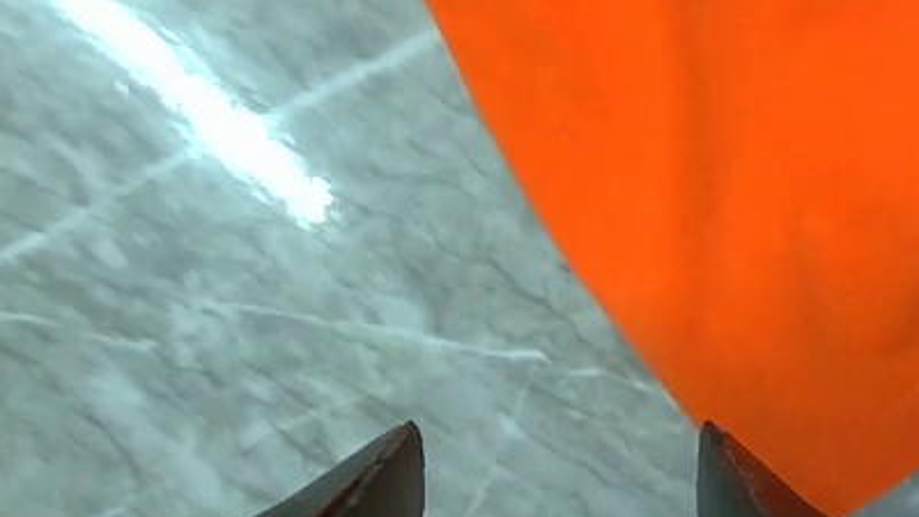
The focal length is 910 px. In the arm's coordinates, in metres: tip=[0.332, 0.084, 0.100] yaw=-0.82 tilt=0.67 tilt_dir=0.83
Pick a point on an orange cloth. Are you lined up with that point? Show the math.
Orange cloth: at (887, 95)
Going straight down, the gripper lands at: (593, 339)
Offset right in the image ≈ 0.068 m
Offset up in the image ≈ 0.060 m
Image right, in the arm's axes = (cos(yaw), sin(yaw)) = (cos(-0.82), sin(-0.82)) = (0.682, -0.731)
Image up, in the arm's axes = (-sin(yaw), cos(yaw)) = (0.731, 0.682)
Move = offset right × image right + offset up × image up = 0.068 × (0.682, -0.731) + 0.060 × (0.731, 0.682) = (0.090, -0.009) m
New position = tip + move = (0.332, 0.084) + (0.090, -0.009) = (0.422, 0.075) m
Length of the move = √(0.090² + (-0.009)²) = 0.090 m
Lined up (within 0.02 m)? 0.090 ≥ 0.02, so no
